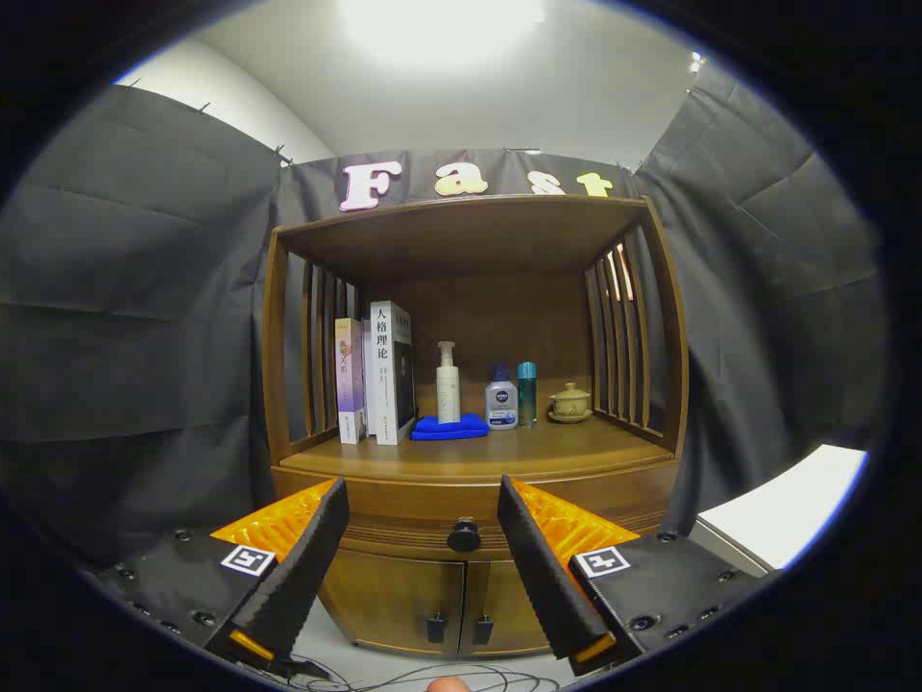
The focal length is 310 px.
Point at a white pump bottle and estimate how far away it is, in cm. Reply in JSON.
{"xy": [448, 373], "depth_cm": 58.5}
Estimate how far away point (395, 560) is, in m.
0.324
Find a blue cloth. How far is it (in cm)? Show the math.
Pixel: (469, 429)
Opposite edges: (414, 429), (486, 424)
Size in the image = √((486 - 414)² + (429 - 424)²) = 72 px
Real size ≈ 12.4 cm
Depth = focal length × real size / size in the image = 310 × 12.4 / 72 = 53.4 cm
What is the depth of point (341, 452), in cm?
44.7
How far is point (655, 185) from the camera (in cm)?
114.7
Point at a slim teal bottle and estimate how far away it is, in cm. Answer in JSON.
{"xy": [524, 366], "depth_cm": 57.3}
